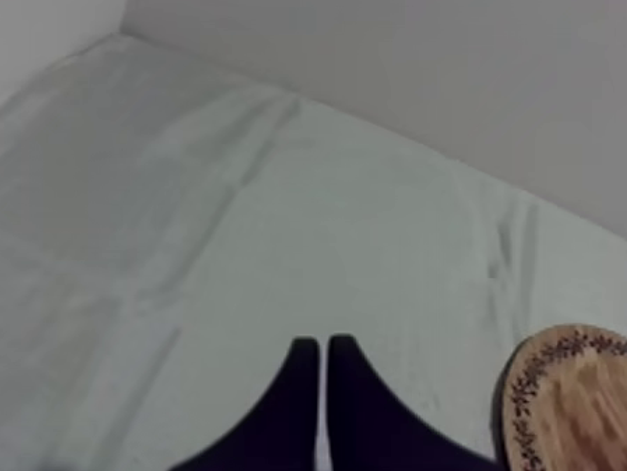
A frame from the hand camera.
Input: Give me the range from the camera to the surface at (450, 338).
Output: 40.6cm
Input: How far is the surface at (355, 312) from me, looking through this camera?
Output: 39.9cm
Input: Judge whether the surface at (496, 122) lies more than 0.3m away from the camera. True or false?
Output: true
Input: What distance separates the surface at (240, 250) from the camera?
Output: 41.2cm
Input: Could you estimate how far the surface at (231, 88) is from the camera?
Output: 61.7cm
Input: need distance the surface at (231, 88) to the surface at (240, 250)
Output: 27.9cm
